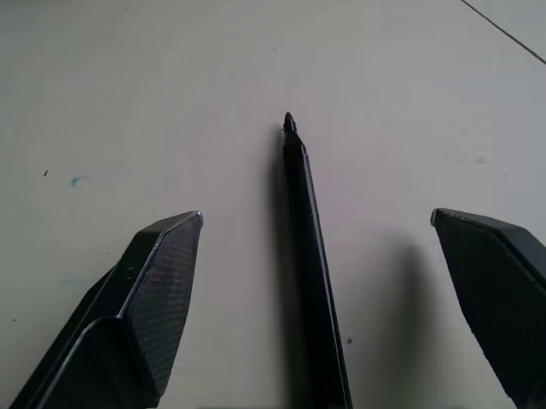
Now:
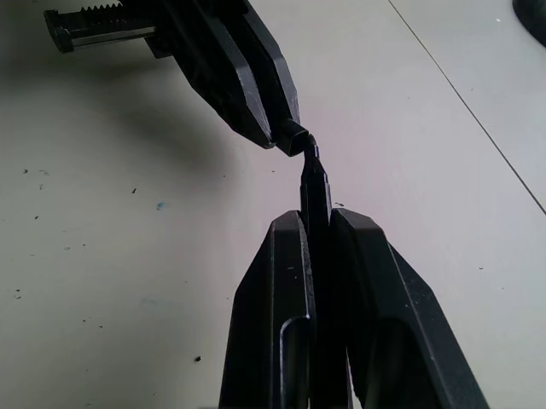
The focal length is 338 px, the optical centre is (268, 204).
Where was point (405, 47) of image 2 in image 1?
out of view
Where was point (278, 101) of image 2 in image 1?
moved
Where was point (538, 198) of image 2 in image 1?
out of view
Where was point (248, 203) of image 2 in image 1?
[173, 150]
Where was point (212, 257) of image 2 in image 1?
[135, 218]
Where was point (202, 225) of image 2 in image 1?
[123, 186]
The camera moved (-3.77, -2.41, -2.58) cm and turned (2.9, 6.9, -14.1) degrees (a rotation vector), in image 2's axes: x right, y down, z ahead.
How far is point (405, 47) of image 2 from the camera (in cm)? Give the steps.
In image 1: out of view, so can't triangulate
Estimated depth ~ 25.6 cm
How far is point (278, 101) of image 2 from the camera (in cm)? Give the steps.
In image 1: it moved, so can't triangulate
Estimated depth ~ 13.0 cm
